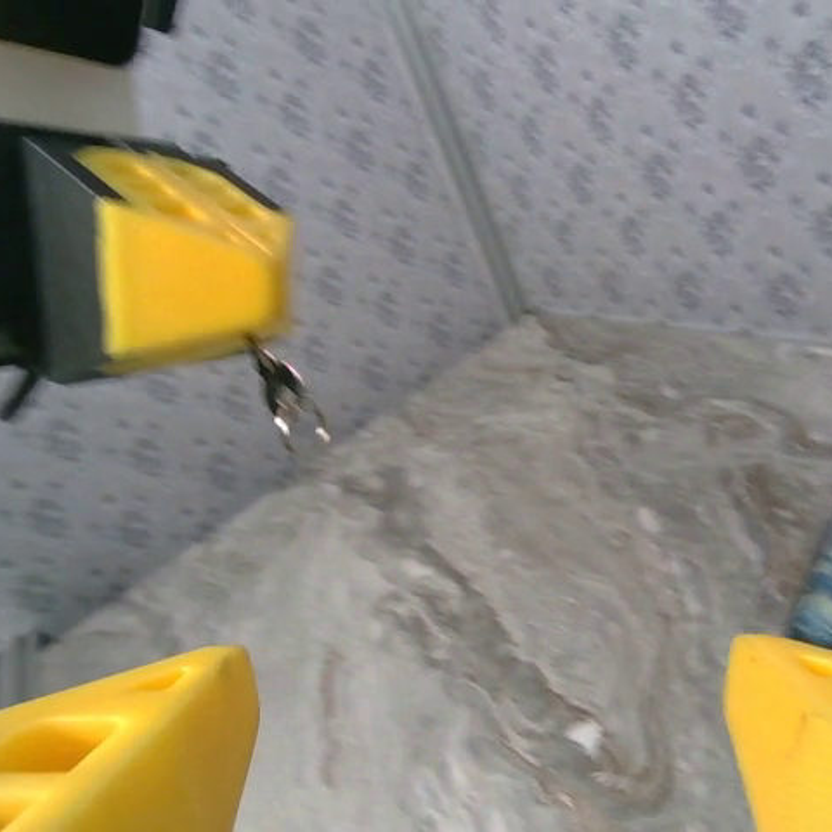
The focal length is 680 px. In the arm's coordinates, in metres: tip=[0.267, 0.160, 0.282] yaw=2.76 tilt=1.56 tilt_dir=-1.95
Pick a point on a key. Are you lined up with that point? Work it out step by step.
Key: pixel (286, 396)
Going straight down, the gripper lands: below the image
Error right in the image ~ -0.042 m
Error up in the image ~ 0.079 m
Image right, in the arm's axes = (cos(yaw), sin(yaw)) = (cos(2.76), sin(2.76)) = (-0.928, 0.372)
Image up, in the arm's axes = (-sin(yaw), cos(yaw)) = (-0.372, -0.928)
Move = error right * image right + error up * image up = -0.042 * (-0.928, 0.372) + 0.079 * (-0.372, -0.928) = (0.010, -0.089) m
Goal = tip + move = (0.267, 0.160) + (0.010, -0.089) = (0.277, 0.071) m
Length of the move = sqrt(0.010**2 + (-0.089)**2) = 0.090 m
Lined up (within 0.02 m)? 0.090 >= 0.02, so no
